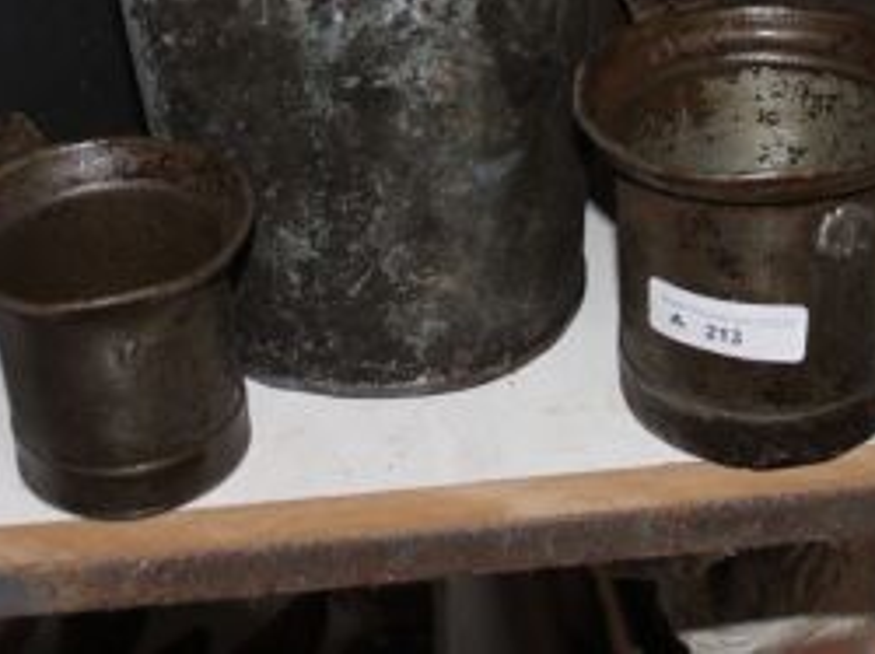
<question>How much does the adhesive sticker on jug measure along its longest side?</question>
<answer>1.6 inches</answer>
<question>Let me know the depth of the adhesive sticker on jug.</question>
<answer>30.4 inches</answer>
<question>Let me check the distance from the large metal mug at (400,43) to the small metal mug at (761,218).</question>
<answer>4.0 inches</answer>
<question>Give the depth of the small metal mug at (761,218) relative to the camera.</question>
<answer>29.8 inches</answer>
